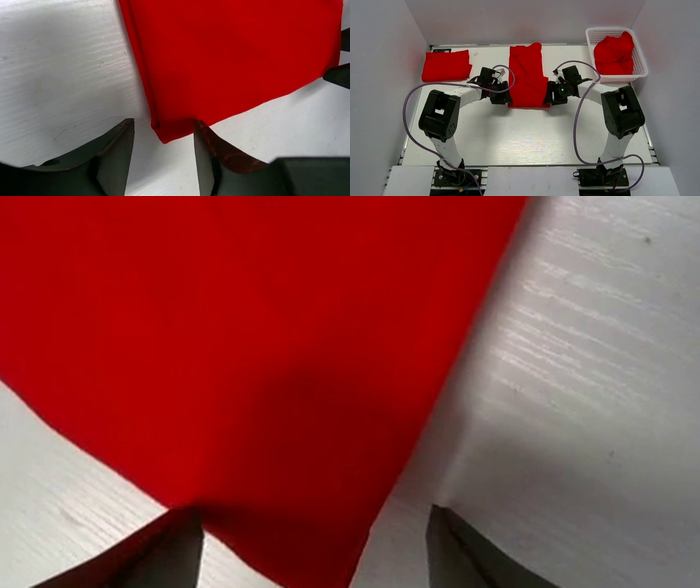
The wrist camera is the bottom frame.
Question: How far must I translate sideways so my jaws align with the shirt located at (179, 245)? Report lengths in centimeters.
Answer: left: 3.3 cm

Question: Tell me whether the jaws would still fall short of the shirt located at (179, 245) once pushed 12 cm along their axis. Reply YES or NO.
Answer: NO

